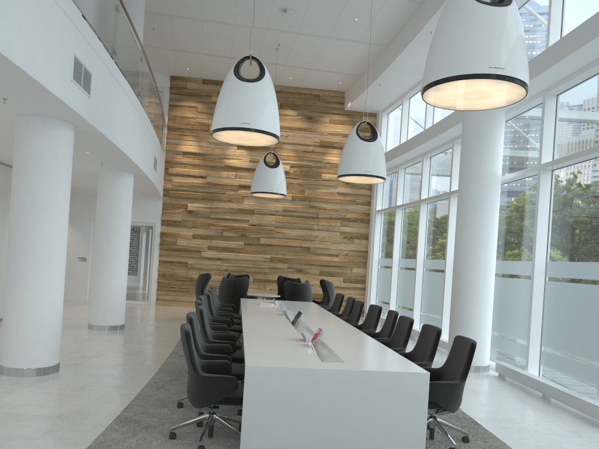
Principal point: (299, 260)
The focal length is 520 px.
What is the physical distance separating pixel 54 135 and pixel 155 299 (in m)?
9.36

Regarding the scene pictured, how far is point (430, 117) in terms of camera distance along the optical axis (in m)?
12.2

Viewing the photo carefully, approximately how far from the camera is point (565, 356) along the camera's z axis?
691 centimetres

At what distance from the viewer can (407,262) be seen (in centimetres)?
1321

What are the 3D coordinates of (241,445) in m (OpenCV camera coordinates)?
(-0.45, 1.44, 4.05)

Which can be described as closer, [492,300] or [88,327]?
[492,300]

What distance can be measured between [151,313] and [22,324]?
282 inches

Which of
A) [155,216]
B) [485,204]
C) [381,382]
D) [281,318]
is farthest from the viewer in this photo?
[155,216]

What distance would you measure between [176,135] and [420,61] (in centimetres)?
729

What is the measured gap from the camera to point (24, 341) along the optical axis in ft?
20.1

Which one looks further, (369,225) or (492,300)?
(369,225)

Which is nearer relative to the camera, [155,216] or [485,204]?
[485,204]

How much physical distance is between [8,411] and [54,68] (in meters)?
3.36

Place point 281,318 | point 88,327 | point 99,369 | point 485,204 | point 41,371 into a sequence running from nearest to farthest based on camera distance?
point 41,371, point 99,369, point 281,318, point 485,204, point 88,327

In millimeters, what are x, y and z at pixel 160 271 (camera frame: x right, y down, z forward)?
(-4037, 324, 15074)

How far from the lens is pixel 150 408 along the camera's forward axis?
5.17m

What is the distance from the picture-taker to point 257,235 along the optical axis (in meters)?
15.3

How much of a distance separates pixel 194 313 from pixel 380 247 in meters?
10.4

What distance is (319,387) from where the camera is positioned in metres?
4.12

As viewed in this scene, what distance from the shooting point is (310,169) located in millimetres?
15440

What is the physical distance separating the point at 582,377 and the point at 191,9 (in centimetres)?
994

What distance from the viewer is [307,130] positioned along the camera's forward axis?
1538 centimetres

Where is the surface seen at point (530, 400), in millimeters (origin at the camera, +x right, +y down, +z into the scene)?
(2921, 1777, 6565)
